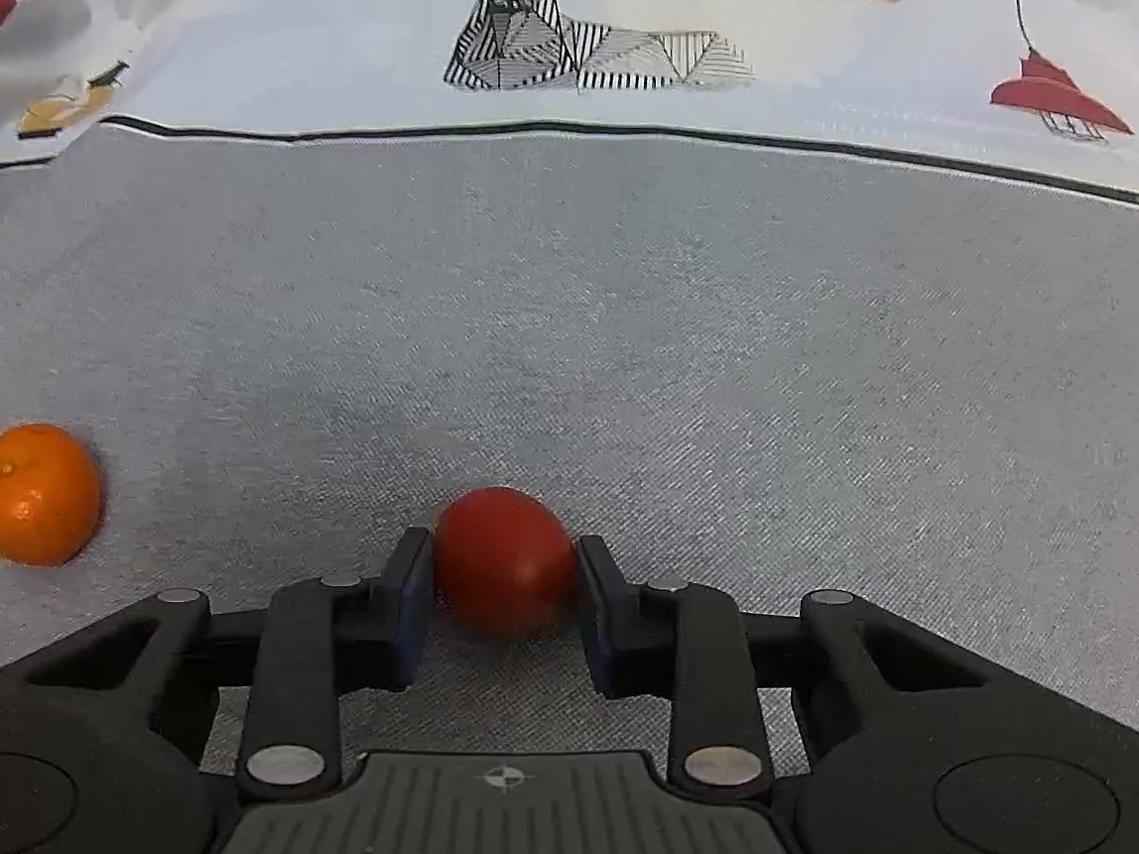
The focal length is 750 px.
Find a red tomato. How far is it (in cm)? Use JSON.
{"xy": [504, 559], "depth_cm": 13.6}
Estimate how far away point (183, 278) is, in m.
0.24
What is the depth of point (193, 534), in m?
0.18
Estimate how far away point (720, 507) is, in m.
0.18
